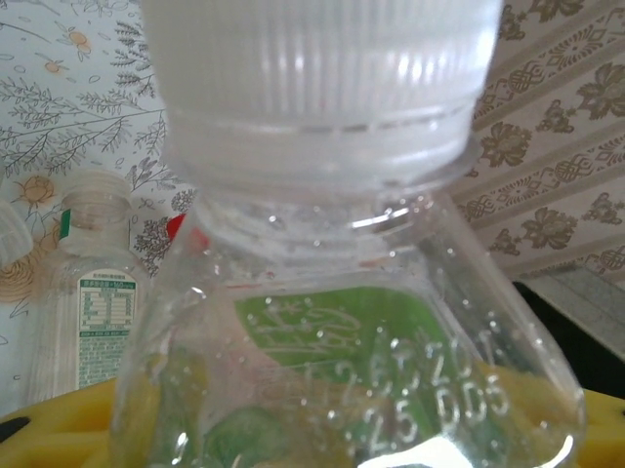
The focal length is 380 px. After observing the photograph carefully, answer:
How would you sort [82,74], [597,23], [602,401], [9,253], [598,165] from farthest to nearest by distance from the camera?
[598,165], [597,23], [82,74], [9,253], [602,401]

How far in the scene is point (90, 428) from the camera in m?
0.070

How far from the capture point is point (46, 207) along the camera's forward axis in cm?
25.8

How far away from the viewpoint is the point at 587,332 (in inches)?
3.73

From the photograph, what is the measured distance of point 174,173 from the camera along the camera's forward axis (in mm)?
337

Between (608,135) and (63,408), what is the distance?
1.972 ft

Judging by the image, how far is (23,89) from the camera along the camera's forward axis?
0.902 ft

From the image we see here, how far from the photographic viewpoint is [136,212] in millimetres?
301

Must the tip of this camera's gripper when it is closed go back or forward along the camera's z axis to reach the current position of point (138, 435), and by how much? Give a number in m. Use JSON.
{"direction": "back", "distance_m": 0.034}

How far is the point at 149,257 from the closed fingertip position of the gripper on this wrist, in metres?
0.241

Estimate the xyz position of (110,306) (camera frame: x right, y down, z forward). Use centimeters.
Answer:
(-11.4, 4.0, 21.0)

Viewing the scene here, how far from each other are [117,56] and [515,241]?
568 millimetres

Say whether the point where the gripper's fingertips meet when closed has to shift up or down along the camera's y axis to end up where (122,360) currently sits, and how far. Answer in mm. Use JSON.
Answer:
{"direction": "down", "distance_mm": 34}

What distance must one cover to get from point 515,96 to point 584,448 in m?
0.562

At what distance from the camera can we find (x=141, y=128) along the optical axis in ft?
1.083

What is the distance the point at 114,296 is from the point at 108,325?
1.6 centimetres

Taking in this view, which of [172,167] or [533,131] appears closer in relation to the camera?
[172,167]

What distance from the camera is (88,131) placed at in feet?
0.973

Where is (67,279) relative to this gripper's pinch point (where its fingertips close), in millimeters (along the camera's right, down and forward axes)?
(-135, -10, 109)

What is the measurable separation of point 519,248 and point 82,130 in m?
0.580

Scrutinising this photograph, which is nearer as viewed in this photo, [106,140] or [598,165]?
[106,140]

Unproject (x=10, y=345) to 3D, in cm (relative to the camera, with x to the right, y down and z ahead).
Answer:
(-17.8, 6.5, 22.0)

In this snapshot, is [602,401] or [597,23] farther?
[597,23]

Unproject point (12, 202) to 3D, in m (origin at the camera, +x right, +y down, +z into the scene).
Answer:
(-0.198, -0.021, 0.245)

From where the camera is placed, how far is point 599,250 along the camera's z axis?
20.48 inches

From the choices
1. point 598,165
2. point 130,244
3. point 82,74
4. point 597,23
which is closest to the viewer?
point 130,244

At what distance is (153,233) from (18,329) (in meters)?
0.109
